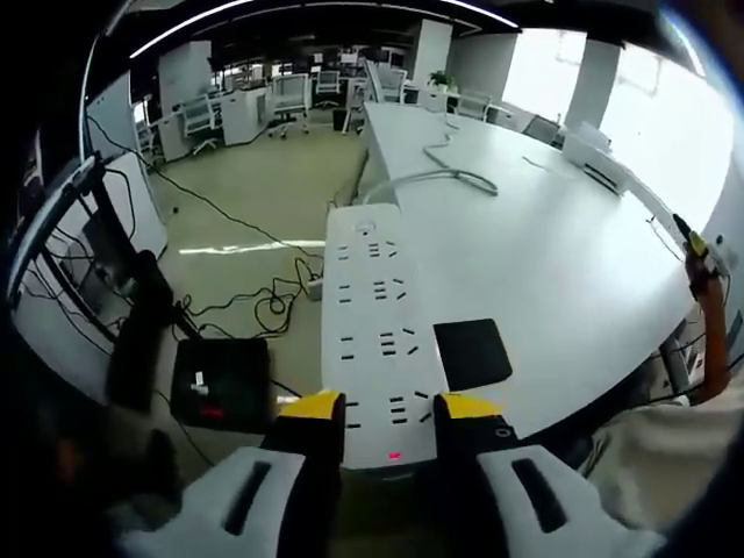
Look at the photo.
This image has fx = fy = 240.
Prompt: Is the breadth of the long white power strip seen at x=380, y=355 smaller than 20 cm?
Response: Yes

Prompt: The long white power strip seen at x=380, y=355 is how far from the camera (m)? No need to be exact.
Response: 0.14 m

